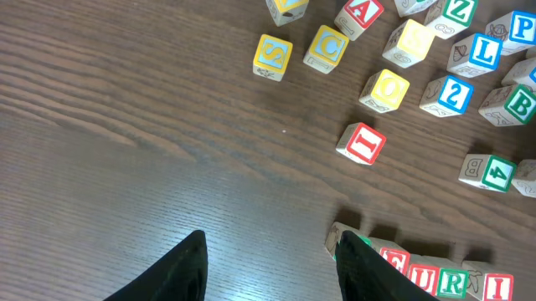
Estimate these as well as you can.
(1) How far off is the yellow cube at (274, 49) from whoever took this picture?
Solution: Approximately 24.5 centimetres
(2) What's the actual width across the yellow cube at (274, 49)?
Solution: Approximately 3.0 centimetres
